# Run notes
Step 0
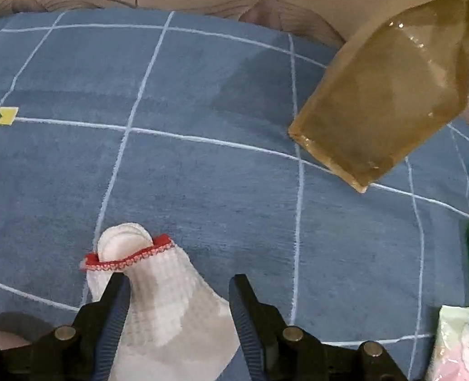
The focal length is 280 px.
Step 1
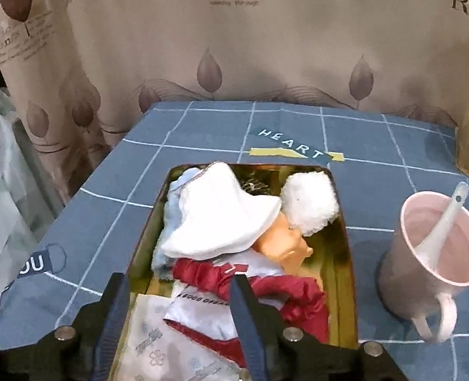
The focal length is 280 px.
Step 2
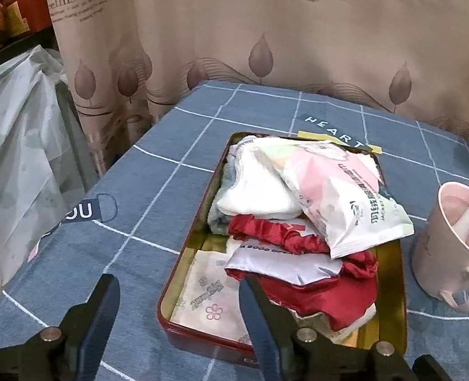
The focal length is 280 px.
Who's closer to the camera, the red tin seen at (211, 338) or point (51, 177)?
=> the red tin seen at (211, 338)
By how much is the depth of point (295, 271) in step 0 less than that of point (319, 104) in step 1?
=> 33.0 centimeters
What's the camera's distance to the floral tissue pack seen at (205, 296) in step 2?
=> about 21.2 centimeters
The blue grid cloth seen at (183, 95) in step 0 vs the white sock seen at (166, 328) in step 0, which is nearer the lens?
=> the white sock
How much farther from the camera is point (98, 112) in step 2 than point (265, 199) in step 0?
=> 38.9 centimeters
